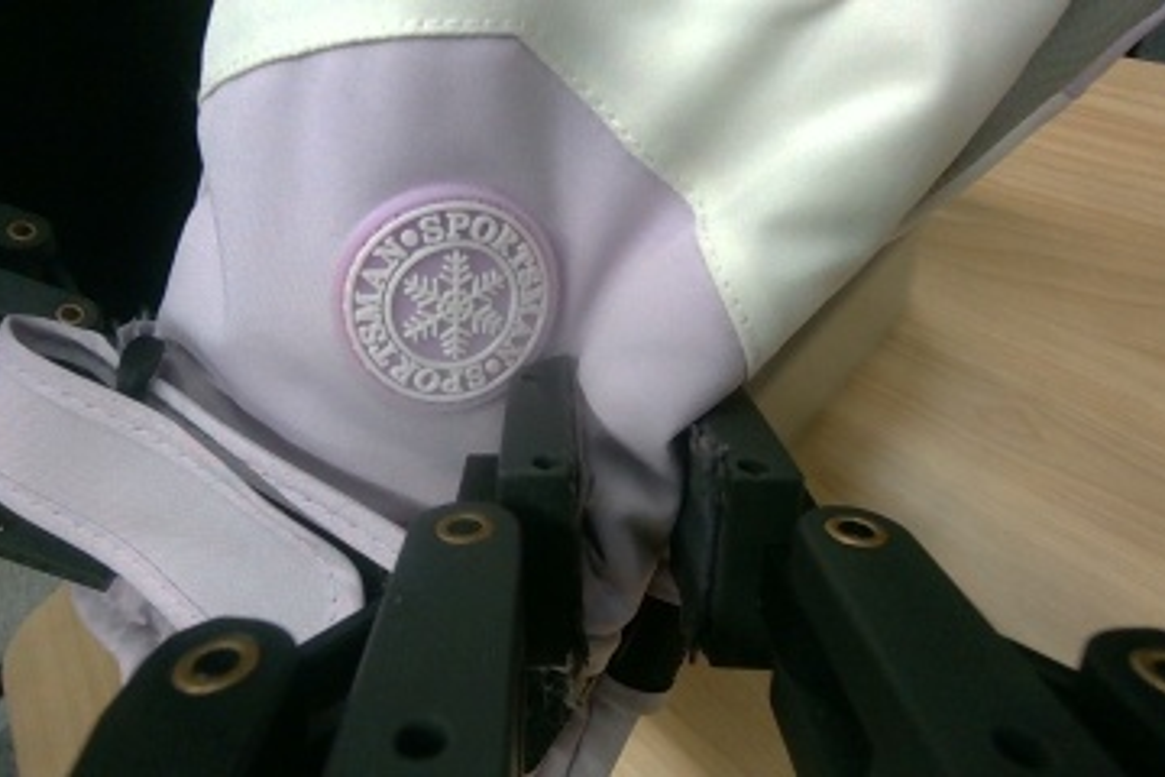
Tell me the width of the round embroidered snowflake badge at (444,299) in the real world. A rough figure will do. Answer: 1 inch
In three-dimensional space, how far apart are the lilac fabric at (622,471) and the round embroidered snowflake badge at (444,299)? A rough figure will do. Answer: 1 inch
